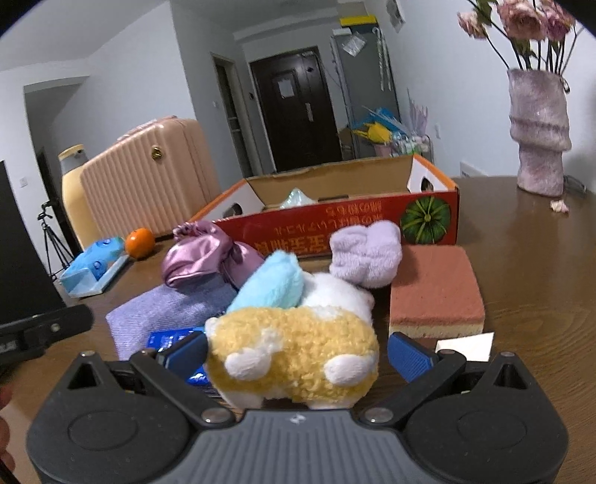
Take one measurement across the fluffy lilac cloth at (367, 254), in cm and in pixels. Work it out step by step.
True size: about 5.3 cm
Edge pixels: (332, 254), (402, 254)
Size in the image = 402 - 332 = 70 px
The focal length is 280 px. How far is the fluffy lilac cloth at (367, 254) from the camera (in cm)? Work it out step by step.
Distance = focal length * true size / size in the image = 280 * 5.3 / 70 = 21.2 cm
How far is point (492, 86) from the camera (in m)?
0.68
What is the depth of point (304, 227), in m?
0.30
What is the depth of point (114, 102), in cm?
220.9
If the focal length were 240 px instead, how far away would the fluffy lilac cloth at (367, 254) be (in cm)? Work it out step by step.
Distance = focal length * true size / size in the image = 240 * 5.3 / 70 = 18.2 cm
